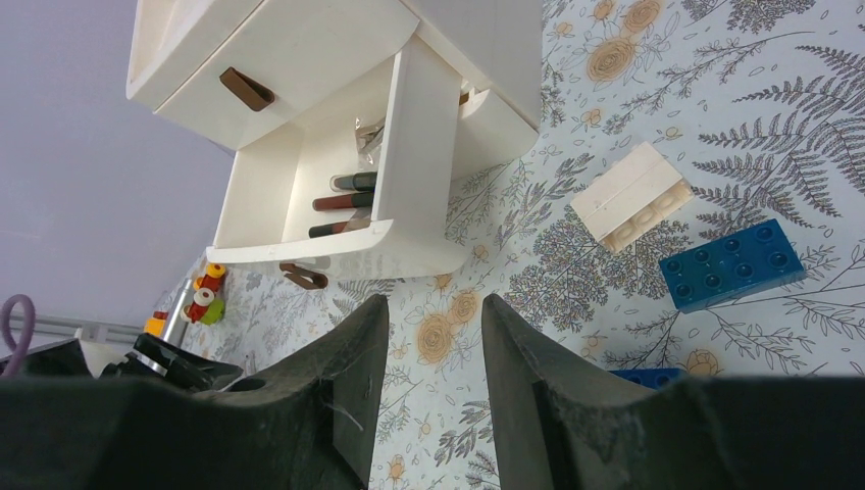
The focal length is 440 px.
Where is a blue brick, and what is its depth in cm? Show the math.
Location: (743, 264)
Opposite edges: (721, 237), (742, 296)
Apparent size = √((742 - 721)² + (296 - 237)²) = 63 px
Actual size ≈ 3.4 cm
Distance = focal length × actual size / apparent size = 440 × 3.4 / 63 = 23.7 cm
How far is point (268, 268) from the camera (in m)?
0.398
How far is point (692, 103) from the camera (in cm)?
30.5
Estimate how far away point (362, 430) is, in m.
0.100
